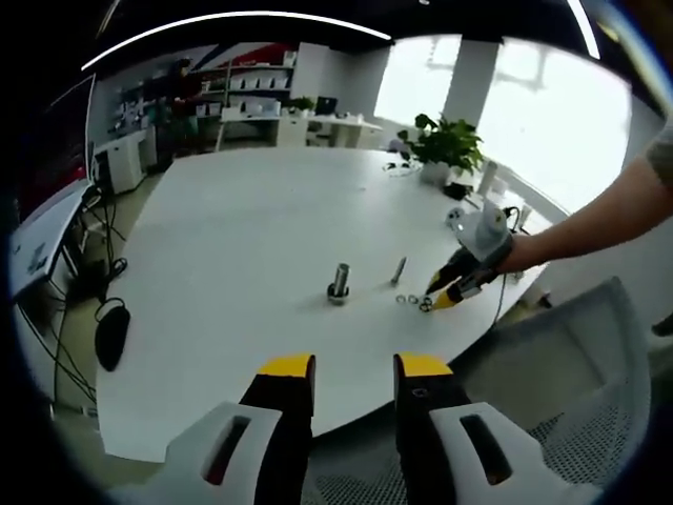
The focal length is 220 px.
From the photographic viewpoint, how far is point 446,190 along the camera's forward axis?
91.5 centimetres

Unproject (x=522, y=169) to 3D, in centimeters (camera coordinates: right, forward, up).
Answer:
(199.2, 188.8, 102.5)

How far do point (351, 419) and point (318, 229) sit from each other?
383 mm

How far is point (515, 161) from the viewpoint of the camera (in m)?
1.92

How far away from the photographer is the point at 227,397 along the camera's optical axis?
197 mm

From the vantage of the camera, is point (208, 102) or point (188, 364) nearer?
point (188, 364)

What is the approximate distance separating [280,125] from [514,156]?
291.8 centimetres

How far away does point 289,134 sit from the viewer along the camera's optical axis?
2.51 meters

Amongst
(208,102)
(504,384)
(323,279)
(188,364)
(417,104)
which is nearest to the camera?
(188,364)

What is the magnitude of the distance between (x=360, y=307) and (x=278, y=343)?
14.0cm

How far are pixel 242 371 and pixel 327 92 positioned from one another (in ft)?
18.06

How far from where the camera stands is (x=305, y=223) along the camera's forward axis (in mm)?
501

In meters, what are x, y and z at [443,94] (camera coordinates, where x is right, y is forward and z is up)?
(1.377, 2.472, 2.453)

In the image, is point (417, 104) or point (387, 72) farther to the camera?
point (387, 72)

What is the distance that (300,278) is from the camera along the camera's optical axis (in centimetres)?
37.0

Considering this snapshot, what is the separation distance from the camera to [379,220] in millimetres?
579

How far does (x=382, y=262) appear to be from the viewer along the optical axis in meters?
0.45

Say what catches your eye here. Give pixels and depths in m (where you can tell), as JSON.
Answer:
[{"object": "stud", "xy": [338, 282], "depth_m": 0.325}, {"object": "black mouse", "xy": [110, 332]}, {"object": "potted plant", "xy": [448, 143], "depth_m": 0.827}, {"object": "washers", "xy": [409, 300], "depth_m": 0.379}]
